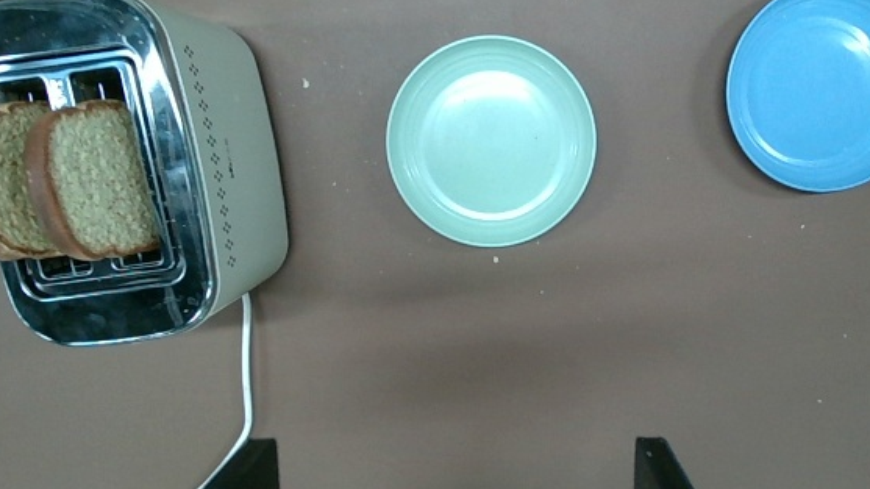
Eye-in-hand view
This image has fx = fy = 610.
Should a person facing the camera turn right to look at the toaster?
yes
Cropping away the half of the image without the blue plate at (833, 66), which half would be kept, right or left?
right
